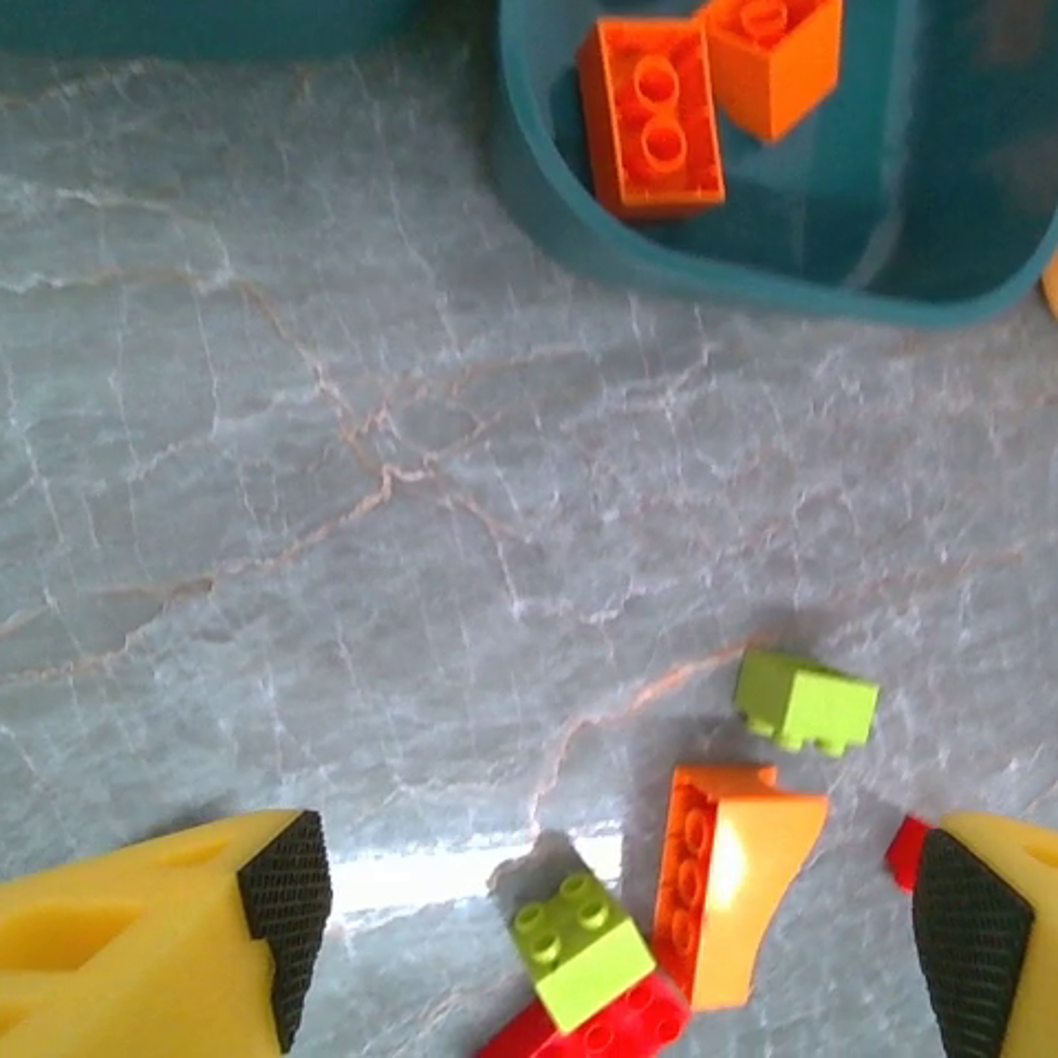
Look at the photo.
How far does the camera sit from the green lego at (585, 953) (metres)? Maybe 0.239 metres.
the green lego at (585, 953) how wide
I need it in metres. roughly 0.031 metres
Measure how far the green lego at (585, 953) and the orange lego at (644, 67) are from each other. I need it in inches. approx 9.6 inches
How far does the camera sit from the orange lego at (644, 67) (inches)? 9.2 inches.
